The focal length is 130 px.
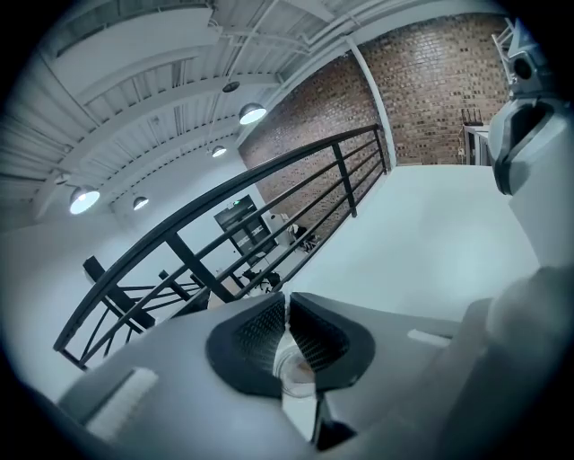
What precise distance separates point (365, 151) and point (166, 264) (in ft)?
24.36

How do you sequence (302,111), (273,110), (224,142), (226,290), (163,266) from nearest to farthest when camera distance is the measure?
(226,290) < (302,111) < (273,110) < (163,266) < (224,142)

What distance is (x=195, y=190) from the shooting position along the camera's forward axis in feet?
16.27

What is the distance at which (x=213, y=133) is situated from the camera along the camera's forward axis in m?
3.69

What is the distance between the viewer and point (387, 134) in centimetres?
175.2

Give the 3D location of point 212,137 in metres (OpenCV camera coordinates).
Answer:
(-3.115, -3.691, 4.565)

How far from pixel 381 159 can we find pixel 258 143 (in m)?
4.24

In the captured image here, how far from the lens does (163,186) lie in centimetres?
409.4

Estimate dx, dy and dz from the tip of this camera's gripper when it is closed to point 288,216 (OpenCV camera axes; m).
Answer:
(0.001, -0.572, 6.324)

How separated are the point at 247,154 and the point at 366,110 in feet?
16.83

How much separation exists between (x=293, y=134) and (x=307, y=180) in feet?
10.47

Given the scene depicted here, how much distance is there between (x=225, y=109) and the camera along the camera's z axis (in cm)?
302.8

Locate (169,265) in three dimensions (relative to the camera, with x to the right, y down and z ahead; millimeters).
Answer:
(-4822, 1526, 4382)

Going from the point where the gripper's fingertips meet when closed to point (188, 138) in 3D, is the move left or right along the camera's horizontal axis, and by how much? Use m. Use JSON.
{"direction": "left", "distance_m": 2.965}

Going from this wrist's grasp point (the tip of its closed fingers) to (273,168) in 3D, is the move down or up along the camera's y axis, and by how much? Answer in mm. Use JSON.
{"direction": "up", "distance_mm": 429}

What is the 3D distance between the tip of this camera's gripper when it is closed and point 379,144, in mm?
2891

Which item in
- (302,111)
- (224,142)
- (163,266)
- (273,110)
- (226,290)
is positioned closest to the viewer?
(226,290)

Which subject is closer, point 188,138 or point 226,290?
point 226,290

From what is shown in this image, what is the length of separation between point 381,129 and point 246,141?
504.9cm

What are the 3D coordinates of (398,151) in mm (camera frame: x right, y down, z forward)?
(2021, -1401, 1891)

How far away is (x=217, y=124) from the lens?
352.6 centimetres

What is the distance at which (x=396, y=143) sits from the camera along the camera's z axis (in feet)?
6.00

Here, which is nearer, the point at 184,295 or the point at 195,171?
the point at 184,295

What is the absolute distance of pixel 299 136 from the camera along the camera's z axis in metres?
3.25

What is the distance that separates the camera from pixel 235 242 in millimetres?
6957

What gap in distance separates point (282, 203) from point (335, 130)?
394.1cm

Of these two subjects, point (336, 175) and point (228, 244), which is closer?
point (336, 175)
